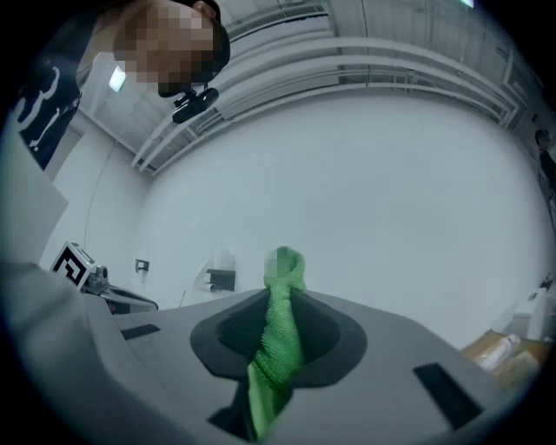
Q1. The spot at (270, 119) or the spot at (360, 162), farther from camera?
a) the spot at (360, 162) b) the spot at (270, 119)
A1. b)

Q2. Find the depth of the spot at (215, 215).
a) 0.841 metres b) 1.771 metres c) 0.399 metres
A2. a)

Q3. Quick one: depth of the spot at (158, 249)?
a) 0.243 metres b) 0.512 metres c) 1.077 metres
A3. c)

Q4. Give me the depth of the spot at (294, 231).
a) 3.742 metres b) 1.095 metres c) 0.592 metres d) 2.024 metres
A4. c)

